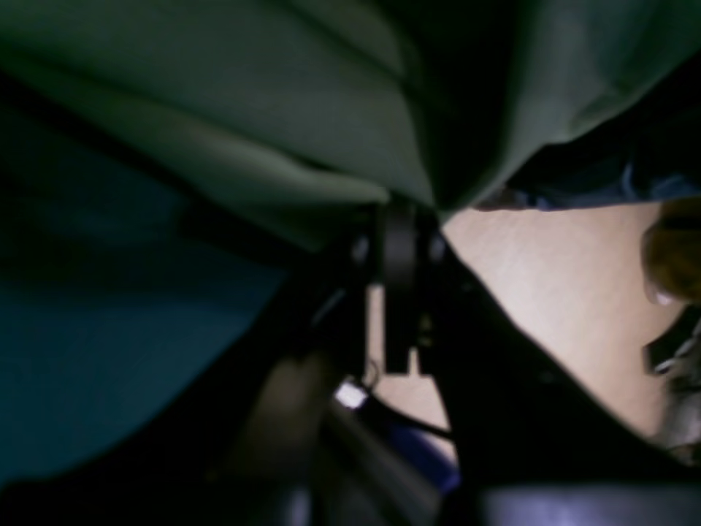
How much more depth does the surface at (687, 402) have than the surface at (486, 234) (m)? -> 0.255 m
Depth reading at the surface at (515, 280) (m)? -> 1.110 m
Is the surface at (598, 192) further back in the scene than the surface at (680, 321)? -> no
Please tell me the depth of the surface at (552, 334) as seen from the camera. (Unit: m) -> 1.169 m
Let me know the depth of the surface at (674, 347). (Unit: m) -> 1.310 m
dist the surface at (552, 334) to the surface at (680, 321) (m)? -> 0.653 m
